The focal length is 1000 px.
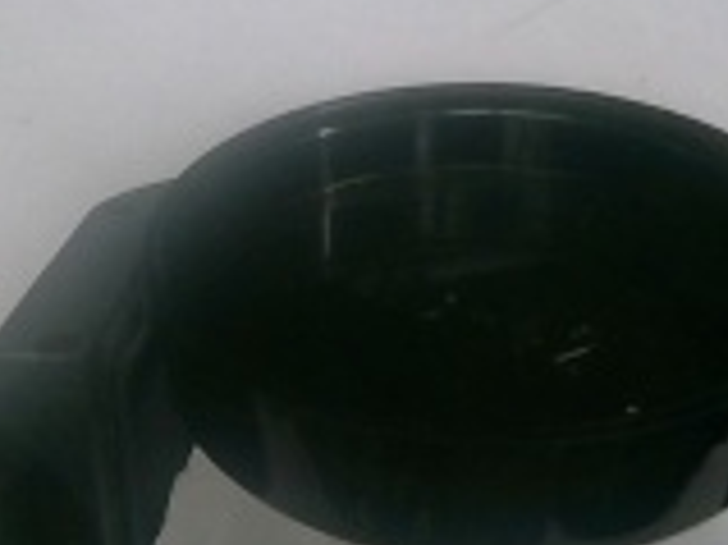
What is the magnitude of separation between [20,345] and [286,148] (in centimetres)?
4.3

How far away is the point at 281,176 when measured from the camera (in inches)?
4.26

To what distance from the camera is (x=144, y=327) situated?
0.083 metres

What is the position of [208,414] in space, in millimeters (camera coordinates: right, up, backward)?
(-13, -12, -83)

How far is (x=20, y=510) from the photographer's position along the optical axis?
0.243 feet

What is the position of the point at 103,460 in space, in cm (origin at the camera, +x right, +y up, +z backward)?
(-1.9, -1.4, -7.4)

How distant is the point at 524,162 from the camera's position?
0.114m

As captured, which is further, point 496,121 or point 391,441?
point 496,121

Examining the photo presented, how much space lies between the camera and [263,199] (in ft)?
0.350

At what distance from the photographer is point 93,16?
0.178 metres

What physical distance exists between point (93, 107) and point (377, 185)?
7.5 centimetres

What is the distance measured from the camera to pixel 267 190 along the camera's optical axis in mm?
107

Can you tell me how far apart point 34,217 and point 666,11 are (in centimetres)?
13.6

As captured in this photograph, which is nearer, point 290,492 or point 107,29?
point 290,492

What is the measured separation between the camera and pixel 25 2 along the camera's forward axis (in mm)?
177

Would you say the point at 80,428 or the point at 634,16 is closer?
the point at 80,428
